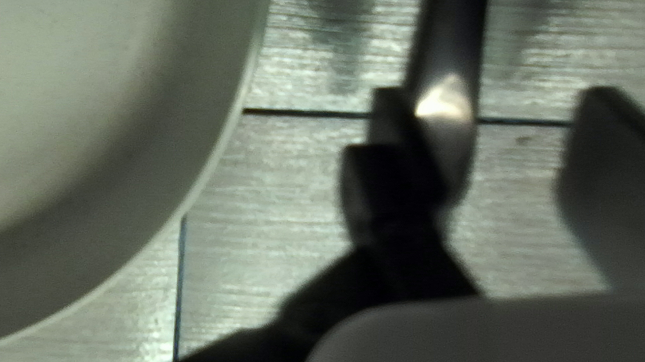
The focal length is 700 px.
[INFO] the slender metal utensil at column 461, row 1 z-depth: 15.5cm
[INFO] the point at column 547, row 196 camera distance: 20.7cm
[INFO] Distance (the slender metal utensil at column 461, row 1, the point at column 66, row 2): 8.5cm
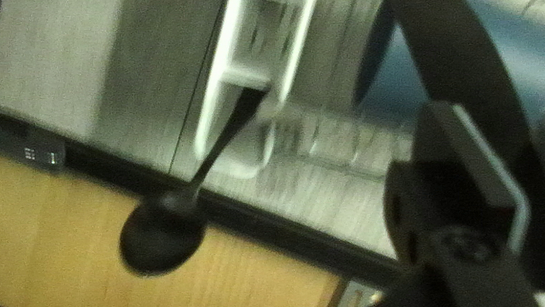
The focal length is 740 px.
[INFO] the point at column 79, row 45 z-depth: 47.2cm
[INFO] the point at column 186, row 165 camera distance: 48.9cm
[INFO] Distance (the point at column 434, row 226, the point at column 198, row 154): 36.2cm
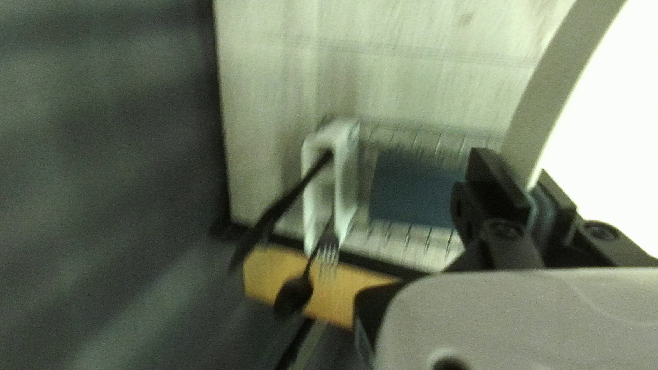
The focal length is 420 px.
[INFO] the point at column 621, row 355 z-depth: 6.5cm
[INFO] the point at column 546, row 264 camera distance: 11.9cm
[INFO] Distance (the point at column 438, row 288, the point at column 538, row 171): 6.2cm
